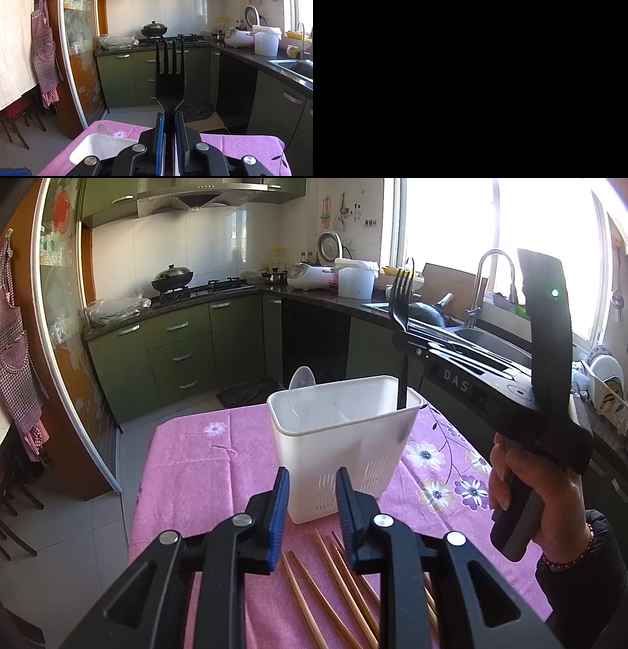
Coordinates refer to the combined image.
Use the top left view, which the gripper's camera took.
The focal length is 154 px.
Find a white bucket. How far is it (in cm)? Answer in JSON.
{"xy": [266, 42], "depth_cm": 91.2}
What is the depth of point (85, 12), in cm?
131.5
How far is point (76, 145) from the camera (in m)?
0.359
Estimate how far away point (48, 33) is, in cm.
89.1
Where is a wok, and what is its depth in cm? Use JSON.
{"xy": [154, 29], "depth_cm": 165.3}
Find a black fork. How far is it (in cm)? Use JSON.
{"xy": [170, 76], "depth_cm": 12.9}
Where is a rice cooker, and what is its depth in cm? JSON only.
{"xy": [239, 37], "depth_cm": 119.4}
